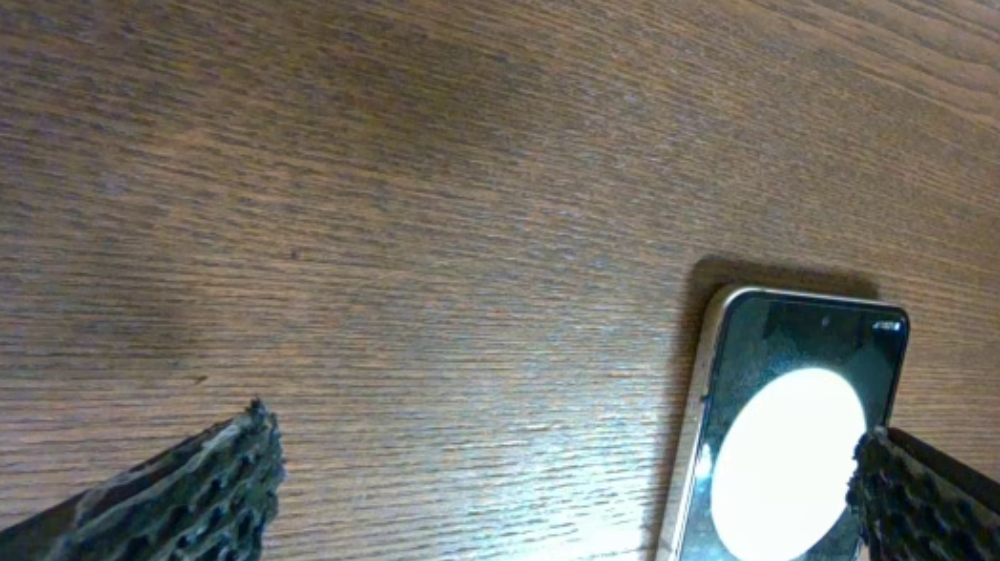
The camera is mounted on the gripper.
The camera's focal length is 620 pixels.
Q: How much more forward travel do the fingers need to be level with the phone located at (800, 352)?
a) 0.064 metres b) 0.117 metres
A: a) 0.064 metres
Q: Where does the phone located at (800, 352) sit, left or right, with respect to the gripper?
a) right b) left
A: a) right
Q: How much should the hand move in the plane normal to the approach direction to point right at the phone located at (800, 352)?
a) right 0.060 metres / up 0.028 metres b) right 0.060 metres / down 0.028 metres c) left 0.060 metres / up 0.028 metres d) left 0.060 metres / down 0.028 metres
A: b) right 0.060 metres / down 0.028 metres
